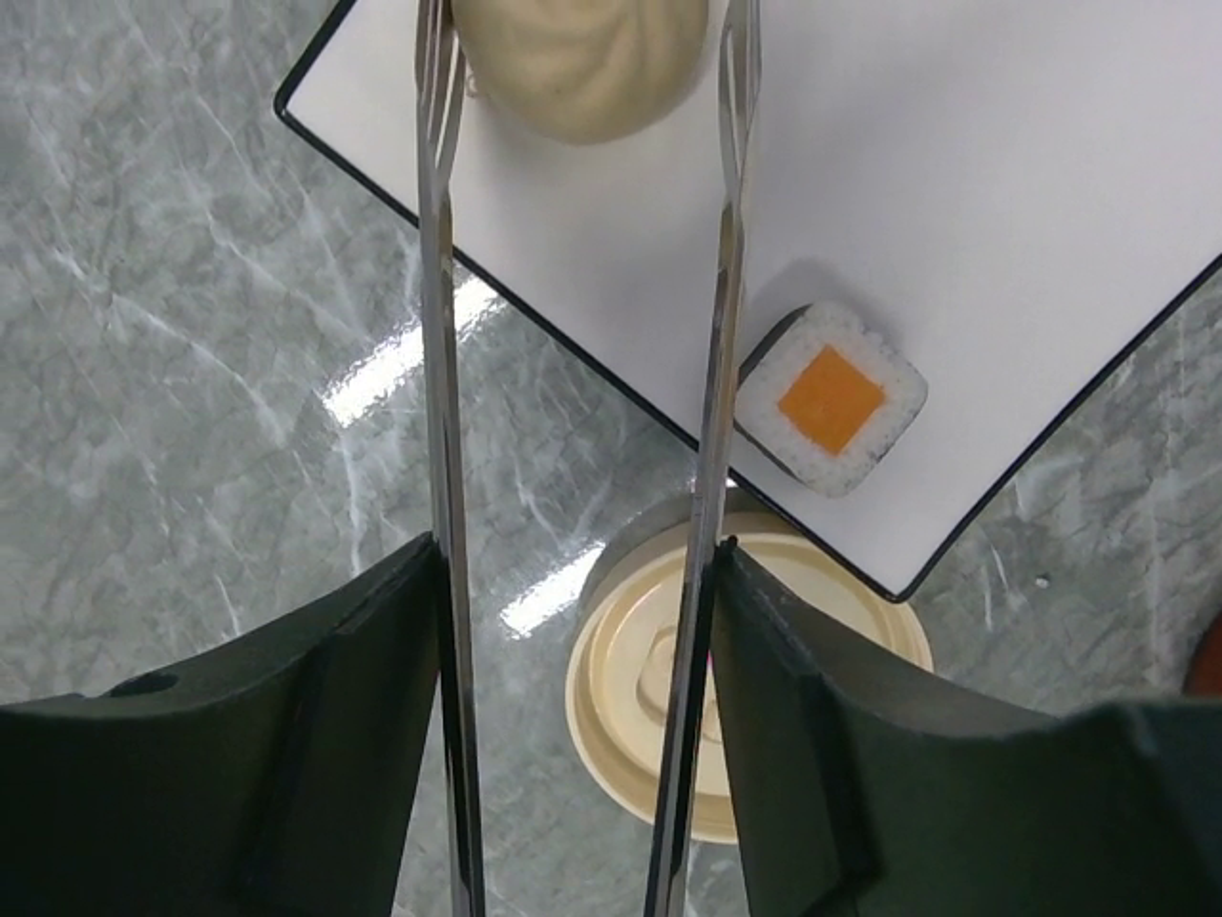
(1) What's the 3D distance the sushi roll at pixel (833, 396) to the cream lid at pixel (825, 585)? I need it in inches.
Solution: 2.8 inches
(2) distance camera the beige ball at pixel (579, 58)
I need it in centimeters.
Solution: 16.0 centimeters
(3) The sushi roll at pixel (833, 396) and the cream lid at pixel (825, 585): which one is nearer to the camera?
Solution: The sushi roll
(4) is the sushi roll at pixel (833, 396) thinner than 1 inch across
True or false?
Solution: False
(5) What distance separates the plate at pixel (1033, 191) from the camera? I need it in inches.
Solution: 7.7 inches
